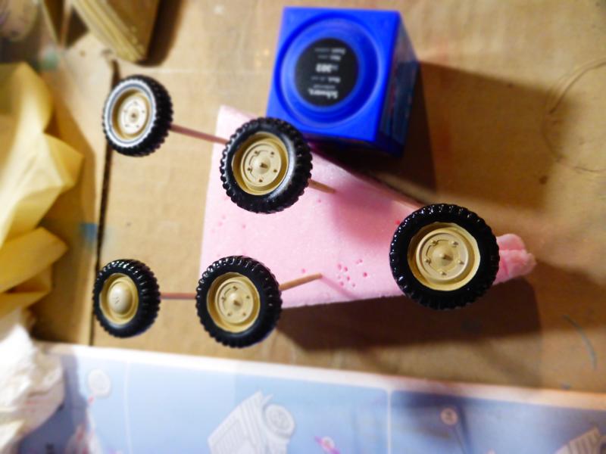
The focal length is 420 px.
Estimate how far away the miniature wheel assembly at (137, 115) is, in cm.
11.0
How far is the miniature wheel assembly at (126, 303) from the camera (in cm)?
11.3
